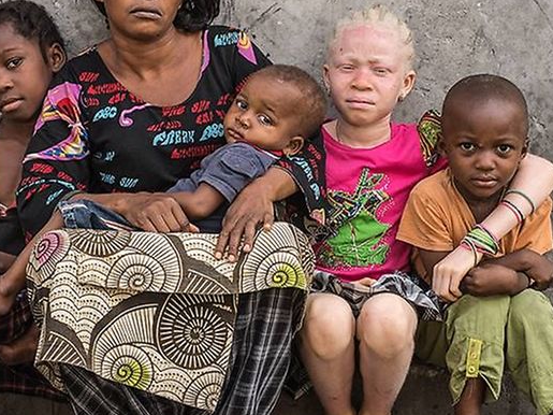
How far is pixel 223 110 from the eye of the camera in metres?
3.71

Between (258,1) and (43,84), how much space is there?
2.66 feet

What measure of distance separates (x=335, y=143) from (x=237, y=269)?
0.77m

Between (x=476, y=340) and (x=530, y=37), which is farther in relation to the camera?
(x=530, y=37)

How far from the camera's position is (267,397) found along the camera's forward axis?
134 inches

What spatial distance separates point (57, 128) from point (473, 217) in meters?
1.34

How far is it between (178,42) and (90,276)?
3.20 ft

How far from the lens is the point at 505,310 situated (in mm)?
3496

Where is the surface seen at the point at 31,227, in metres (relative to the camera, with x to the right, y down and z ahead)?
(-0.74, 0.06, 3.50)

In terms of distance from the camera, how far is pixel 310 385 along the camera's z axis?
12.1 ft

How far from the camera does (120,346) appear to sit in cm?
317

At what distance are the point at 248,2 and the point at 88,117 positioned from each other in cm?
77

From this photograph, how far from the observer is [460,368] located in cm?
349

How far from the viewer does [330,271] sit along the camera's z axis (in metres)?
3.73

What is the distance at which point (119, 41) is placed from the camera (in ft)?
12.2

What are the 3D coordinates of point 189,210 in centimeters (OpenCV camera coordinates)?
(-26, 1, 339)

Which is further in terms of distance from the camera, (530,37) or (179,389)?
(530,37)

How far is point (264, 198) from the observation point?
11.1 feet

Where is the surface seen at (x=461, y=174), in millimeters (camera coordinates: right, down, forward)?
(568, -101, 3563)

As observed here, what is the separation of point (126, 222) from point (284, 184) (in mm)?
484

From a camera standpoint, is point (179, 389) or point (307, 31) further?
point (307, 31)
